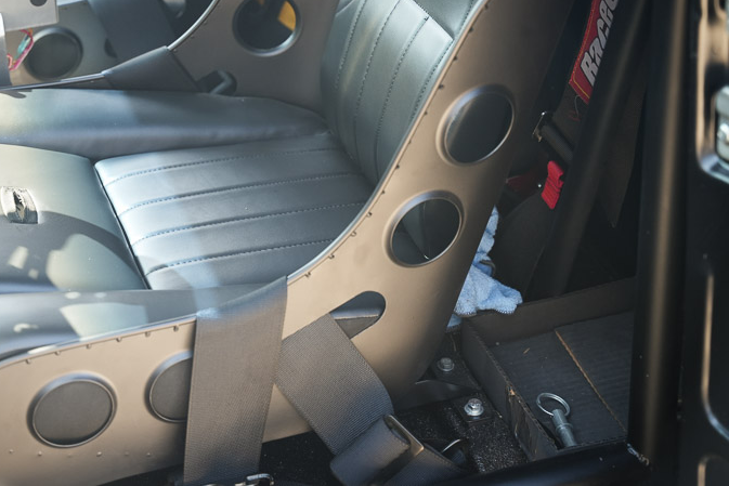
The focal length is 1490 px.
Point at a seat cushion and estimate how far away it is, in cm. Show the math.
Location: (234, 208)
Edges: (121, 221), (368, 193)
Size in the image = √((368 - 121)² + (221 - 193)²) = 249 px
True size ≈ 28.1 cm
Distance = focal length · true size / size in the image = 1490 · 28.1 / 249 = 168.1 cm
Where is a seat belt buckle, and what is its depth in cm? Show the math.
Location: (403, 456)
Edges: (385, 483), (406, 429)
Size in the image = √((406 - 385)² + (483 - 429)²) = 58 px
True size ≈ 6.0 cm
Distance = focal length · true size / size in the image = 1490 · 6.0 / 58 = 154.1 cm
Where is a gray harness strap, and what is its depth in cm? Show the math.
Location: (352, 410)
Edges: (289, 337), (415, 484)
Size in the image = √((415 - 289)² + (484 - 337)²) = 194 px
True size ≈ 20.1 cm
Distance = focal length · true size / size in the image = 1490 · 20.1 / 194 = 154.4 cm
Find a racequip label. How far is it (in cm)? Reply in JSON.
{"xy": [604, 1], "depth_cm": 155.8}
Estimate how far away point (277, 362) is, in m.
1.510
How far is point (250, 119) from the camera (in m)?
1.828
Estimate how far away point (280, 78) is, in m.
1.886
